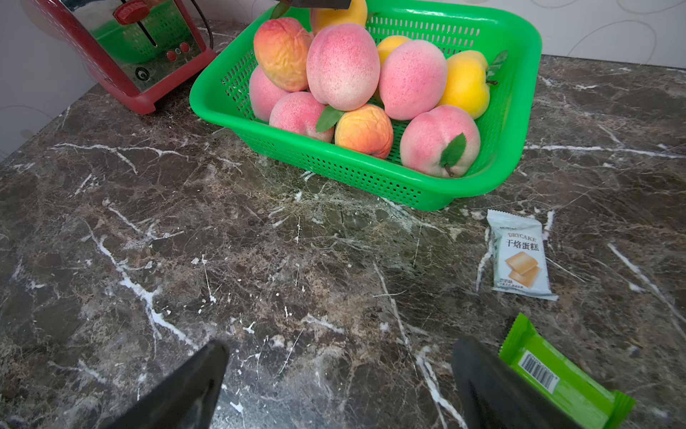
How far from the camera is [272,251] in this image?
0.963 feet

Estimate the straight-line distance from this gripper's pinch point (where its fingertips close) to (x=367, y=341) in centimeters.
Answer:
15.8

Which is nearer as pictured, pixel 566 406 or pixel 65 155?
pixel 566 406

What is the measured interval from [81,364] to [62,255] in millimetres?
157

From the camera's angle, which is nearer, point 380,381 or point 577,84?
point 380,381

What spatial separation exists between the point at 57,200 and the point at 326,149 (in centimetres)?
46.8

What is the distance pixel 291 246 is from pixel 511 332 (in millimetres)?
236

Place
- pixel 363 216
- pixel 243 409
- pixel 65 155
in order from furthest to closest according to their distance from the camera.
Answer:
pixel 65 155 → pixel 363 216 → pixel 243 409

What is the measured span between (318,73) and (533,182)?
28.0 cm

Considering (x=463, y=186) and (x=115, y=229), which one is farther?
(x=115, y=229)

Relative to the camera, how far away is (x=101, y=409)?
0.785 feet

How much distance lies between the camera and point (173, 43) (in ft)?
1.369

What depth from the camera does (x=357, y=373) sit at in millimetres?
225

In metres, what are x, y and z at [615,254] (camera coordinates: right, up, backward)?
(0.277, -0.039, -0.243)

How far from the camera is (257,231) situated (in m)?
0.309

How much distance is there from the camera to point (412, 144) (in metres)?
0.258

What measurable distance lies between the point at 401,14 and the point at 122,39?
42.1cm

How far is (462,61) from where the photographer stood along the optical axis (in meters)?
0.288

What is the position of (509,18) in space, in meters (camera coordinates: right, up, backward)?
(0.198, 0.213, -0.282)

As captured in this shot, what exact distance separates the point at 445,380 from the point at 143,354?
1.015ft

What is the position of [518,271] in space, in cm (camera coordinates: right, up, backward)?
(17.2, -5.3, -23.3)

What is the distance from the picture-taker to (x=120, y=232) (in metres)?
0.336

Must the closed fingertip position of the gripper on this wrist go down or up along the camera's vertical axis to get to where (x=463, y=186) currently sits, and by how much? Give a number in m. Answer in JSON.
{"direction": "up", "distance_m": 0.070}

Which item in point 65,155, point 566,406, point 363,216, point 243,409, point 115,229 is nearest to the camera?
point 566,406

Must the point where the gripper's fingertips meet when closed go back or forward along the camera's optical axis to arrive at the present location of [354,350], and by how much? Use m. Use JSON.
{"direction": "forward", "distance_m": 0.139}

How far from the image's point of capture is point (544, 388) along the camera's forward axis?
190 millimetres

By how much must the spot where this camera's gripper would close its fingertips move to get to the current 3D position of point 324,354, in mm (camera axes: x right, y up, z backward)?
(-17, -79, -141)
